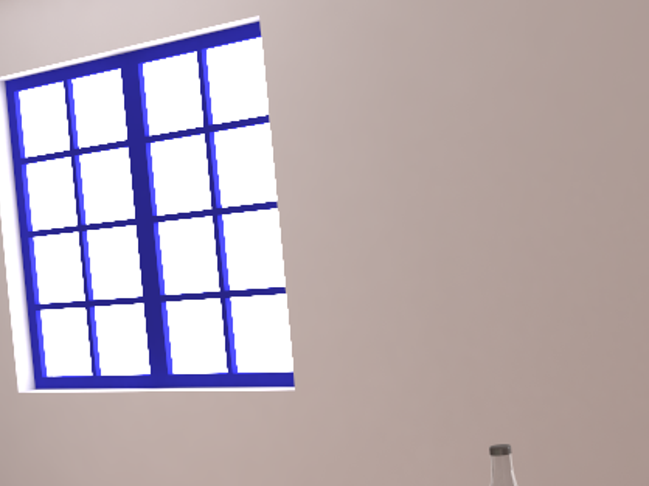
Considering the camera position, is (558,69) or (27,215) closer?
(558,69)

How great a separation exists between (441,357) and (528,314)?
1.32 ft

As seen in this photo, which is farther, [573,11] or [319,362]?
[319,362]

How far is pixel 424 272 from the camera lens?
4822mm

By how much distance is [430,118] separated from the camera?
476 cm

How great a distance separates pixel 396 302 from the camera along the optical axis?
491cm

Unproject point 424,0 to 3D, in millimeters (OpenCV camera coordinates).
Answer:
(347, -836, 4750)

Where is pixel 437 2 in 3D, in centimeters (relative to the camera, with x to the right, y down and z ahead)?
(39, -83, 472)

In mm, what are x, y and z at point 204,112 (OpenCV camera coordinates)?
(-484, -528, 5627)

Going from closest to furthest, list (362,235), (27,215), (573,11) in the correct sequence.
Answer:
(573,11) → (362,235) → (27,215)

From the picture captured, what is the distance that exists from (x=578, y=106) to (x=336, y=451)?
1631mm

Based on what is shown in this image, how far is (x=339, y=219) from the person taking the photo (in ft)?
16.6

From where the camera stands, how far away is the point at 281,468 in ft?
17.5

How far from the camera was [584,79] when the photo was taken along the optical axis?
14.3ft

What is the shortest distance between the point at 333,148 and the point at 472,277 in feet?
2.50

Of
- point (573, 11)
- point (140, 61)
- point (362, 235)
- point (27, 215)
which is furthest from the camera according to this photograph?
point (27, 215)

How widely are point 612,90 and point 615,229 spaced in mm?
436

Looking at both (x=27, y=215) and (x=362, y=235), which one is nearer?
(x=362, y=235)

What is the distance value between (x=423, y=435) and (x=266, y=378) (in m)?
0.86

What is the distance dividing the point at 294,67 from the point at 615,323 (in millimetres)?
1611

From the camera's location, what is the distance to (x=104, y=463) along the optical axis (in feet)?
19.8

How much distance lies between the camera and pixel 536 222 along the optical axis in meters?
4.51

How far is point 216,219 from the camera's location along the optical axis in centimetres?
562
